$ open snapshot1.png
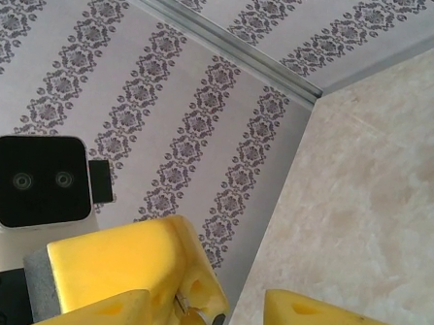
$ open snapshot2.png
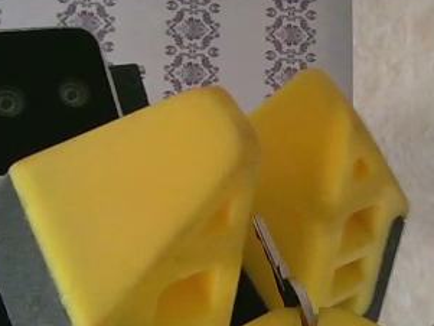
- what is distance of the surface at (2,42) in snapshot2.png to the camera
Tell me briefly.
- Roughly 17.0 cm from the viewpoint.
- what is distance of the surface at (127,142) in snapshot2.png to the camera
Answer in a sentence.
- The depth is 9.0 cm.
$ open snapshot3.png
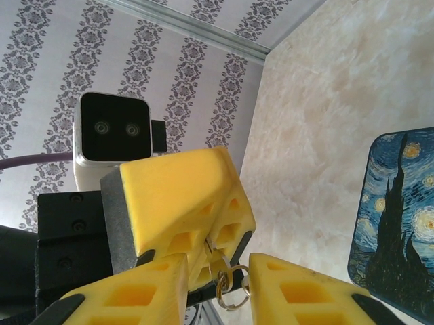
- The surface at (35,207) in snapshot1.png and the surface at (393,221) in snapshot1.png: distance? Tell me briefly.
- Around 42.3 cm, point to point.
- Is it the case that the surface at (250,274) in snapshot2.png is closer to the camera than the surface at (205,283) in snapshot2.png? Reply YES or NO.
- NO.
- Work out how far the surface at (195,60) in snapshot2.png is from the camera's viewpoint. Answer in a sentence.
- It's 75.5 cm away.
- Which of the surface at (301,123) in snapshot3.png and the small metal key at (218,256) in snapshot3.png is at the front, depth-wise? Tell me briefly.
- Looks like the small metal key at (218,256) in snapshot3.png.
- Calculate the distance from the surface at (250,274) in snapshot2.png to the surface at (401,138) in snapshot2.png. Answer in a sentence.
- It comes to 45.0 cm.
